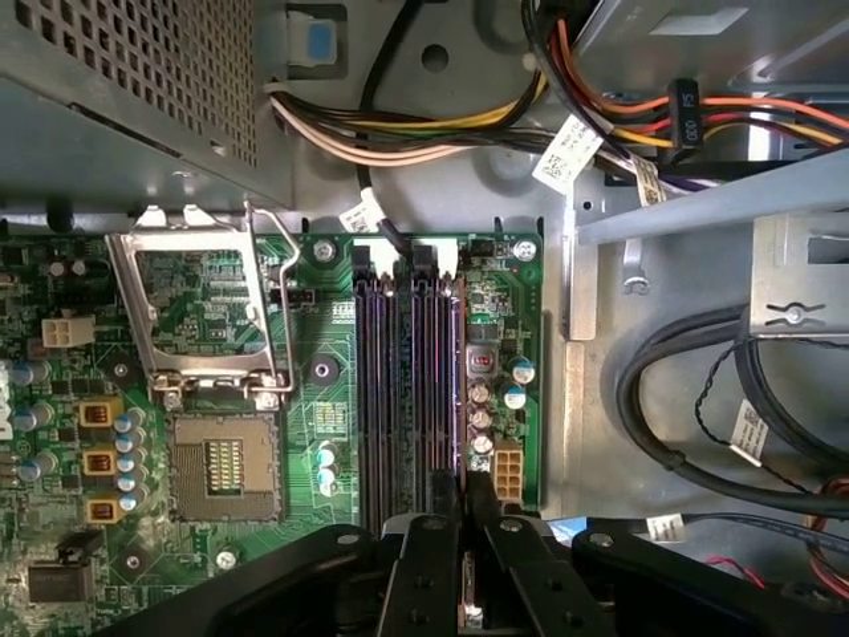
Query: How wide does the hand have to open to take the CPU socket? No need to be exact.
Result: 40 mm
Query: Estimate depth: the ram. No need to be exact.
Result: 185 mm
Query: Can you tell how far the CPU socket is from the camera? No need to be exact.
Result: 195 mm
